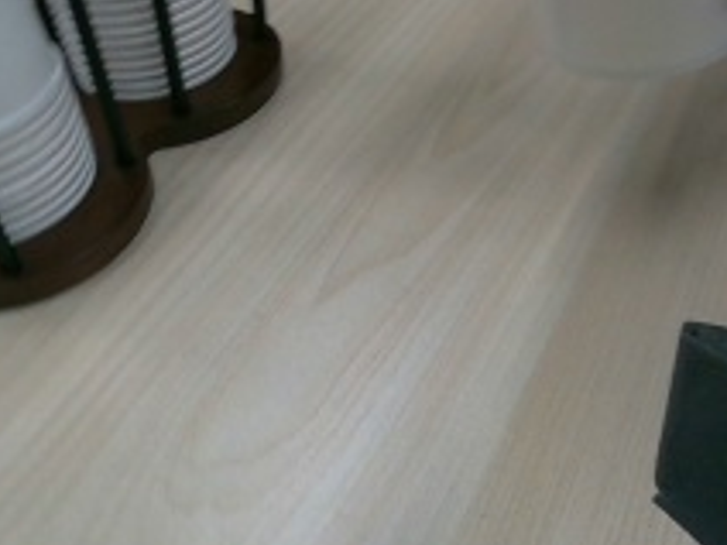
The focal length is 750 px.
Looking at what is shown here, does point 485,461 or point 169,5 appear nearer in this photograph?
point 485,461

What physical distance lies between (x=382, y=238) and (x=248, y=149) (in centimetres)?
7.5

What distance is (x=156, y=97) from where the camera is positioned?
0.992 feet

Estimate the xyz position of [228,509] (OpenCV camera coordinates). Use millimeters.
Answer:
(-35, 61, 187)

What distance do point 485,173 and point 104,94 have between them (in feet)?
0.467

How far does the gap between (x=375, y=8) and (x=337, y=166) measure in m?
0.133

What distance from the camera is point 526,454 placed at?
0.665 feet

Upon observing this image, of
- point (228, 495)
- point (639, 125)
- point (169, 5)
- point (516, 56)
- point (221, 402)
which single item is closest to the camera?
point (228, 495)

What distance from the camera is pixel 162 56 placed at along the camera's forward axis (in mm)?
279

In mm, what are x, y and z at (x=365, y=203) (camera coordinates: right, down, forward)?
(0, -25, 276)

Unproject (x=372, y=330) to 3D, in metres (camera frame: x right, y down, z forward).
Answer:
(0.002, 0.018, 0.232)

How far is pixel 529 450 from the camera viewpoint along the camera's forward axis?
204 mm

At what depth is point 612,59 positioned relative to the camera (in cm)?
21.6

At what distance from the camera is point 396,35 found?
365 mm

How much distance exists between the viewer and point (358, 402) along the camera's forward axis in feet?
0.696

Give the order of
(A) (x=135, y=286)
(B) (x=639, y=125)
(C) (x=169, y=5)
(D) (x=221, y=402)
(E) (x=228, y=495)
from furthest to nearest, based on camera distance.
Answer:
(B) (x=639, y=125)
(C) (x=169, y=5)
(A) (x=135, y=286)
(D) (x=221, y=402)
(E) (x=228, y=495)

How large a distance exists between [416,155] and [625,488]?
14.9 centimetres

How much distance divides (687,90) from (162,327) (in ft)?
0.785

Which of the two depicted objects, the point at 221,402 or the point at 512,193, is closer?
the point at 221,402

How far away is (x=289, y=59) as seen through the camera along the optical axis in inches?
13.78

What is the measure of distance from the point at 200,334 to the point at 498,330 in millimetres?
91

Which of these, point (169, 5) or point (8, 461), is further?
point (169, 5)

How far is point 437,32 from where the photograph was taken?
0.368m
